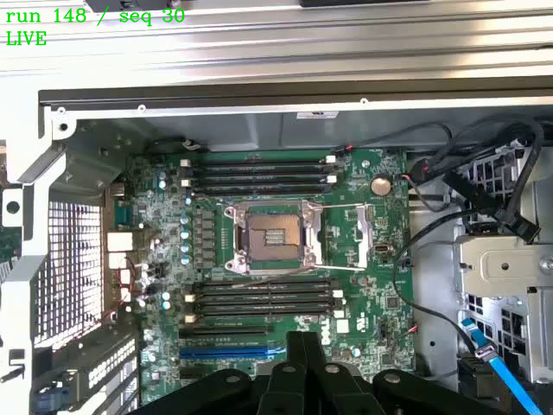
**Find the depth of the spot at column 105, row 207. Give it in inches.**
roughly 12.9 inches

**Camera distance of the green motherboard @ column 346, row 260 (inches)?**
roughly 14.0 inches

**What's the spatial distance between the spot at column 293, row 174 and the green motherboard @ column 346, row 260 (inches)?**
roughly 4.2 inches

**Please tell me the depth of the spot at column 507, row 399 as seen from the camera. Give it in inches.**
roughly 10.8 inches

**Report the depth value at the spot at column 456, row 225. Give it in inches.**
roughly 14.5 inches

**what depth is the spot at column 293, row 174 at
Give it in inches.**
roughly 14.0 inches

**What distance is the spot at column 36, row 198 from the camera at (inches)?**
roughly 8.7 inches

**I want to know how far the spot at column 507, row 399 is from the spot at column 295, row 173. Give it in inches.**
roughly 10.6 inches

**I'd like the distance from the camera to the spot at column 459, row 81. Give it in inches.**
roughly 8.2 inches

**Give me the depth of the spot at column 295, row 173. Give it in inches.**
roughly 14.0 inches

